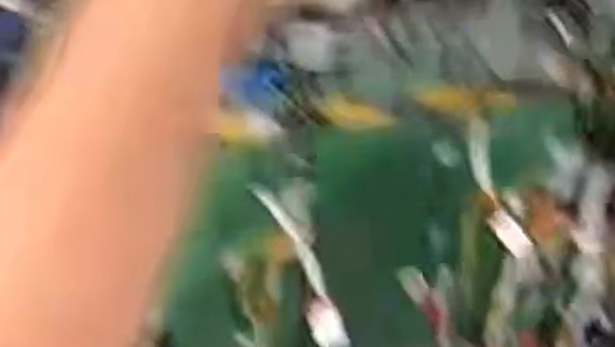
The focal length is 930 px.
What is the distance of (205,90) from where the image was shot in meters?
0.300

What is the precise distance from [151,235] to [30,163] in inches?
1.95

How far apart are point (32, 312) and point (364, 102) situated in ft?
3.274

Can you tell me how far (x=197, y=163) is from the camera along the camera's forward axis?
0.309m

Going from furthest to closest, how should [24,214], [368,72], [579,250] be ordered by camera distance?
[368,72], [579,250], [24,214]

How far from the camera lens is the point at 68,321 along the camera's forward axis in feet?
0.924

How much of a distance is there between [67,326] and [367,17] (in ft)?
3.086

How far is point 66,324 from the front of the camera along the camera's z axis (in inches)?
11.07

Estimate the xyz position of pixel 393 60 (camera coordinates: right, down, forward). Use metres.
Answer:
(0.108, -0.142, 1.177)

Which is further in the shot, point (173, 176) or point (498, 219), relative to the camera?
point (498, 219)

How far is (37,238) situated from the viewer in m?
0.269

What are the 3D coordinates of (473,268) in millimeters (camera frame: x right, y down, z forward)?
(131, 75, 743)

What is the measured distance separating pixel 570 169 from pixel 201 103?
0.375 metres

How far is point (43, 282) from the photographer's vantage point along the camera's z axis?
273 millimetres

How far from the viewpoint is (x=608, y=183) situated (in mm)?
596

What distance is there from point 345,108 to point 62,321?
0.995m

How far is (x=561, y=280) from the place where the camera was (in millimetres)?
659

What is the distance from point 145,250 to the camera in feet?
0.986

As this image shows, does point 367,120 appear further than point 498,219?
Yes

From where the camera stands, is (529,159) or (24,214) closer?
(24,214)

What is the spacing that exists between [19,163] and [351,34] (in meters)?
0.981

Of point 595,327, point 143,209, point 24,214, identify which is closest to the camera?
point 24,214

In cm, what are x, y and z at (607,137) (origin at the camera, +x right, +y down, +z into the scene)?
(18.2, -2.2, 57.5)
